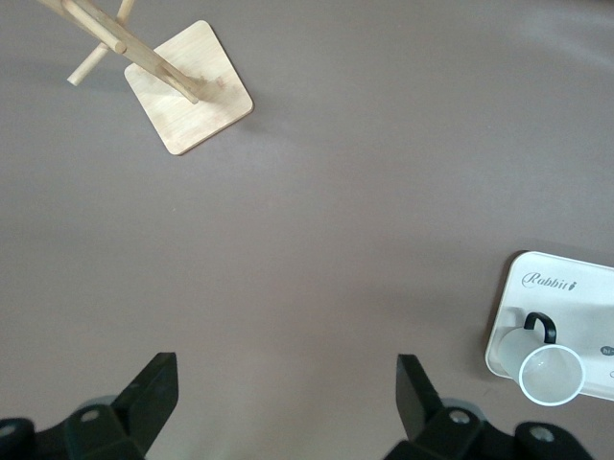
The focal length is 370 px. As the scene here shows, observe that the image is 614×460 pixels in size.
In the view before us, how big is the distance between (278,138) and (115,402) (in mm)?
535

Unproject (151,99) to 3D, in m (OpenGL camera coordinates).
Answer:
(-0.259, 0.220, -0.603)

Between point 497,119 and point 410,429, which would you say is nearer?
point 410,429

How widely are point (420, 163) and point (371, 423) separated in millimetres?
462

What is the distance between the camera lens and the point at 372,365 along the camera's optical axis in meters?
0.647

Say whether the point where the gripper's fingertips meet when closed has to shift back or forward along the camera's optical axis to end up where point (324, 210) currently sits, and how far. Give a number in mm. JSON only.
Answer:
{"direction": "forward", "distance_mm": 454}

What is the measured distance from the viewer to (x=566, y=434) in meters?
0.096

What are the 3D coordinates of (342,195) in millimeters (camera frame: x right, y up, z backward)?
(53, 63, -614)

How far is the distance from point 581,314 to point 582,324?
0.056 ft

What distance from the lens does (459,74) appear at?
0.582m

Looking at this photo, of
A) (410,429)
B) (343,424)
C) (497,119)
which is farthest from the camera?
(343,424)

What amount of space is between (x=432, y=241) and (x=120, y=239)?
0.532m

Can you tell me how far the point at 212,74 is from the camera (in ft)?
1.942

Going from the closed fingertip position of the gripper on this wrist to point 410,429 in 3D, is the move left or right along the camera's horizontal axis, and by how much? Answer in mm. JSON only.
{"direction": "right", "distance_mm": 45}

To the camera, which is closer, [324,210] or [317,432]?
[324,210]

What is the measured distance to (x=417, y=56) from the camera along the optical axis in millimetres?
582

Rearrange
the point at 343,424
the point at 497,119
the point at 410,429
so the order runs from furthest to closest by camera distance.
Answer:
the point at 343,424
the point at 497,119
the point at 410,429

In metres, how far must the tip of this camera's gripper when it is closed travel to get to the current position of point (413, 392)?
0.061

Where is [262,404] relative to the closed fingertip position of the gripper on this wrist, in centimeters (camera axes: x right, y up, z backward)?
(-7.5, -24.5, -50.1)

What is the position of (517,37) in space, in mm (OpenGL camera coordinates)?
(322, 305, -571)

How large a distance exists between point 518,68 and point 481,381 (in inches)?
20.54

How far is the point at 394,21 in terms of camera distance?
0.576 metres

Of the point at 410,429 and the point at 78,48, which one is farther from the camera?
the point at 78,48

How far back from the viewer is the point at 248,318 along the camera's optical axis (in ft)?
2.124

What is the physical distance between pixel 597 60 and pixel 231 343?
746mm

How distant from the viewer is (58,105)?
61.9 centimetres

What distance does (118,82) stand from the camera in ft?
2.001
